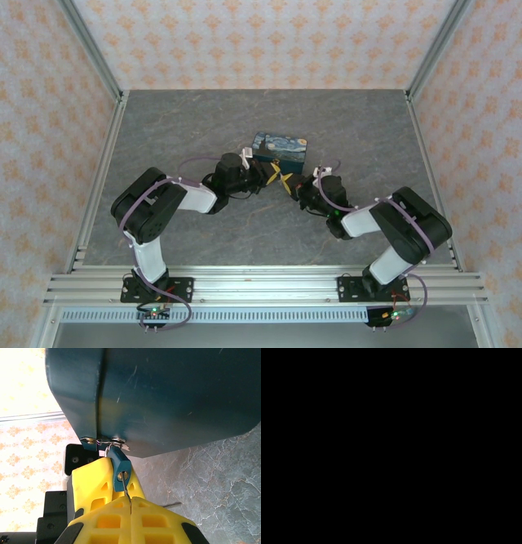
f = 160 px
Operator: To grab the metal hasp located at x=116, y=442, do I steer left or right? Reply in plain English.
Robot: Confirmed: left.
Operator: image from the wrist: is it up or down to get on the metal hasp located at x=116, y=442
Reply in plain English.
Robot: It's up.
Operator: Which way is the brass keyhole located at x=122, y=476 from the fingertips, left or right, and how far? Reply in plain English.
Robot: For the brass keyhole located at x=122, y=476: 0.7 centimetres to the left.
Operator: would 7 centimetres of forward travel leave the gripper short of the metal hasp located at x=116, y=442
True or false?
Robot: False.
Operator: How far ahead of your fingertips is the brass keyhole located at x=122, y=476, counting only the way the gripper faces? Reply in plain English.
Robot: Estimated 1.9 centimetres.
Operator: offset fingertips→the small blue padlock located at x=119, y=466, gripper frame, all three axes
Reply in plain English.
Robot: The move is 0.9 centimetres to the left, 1.3 centimetres up and 2.0 centimetres forward.
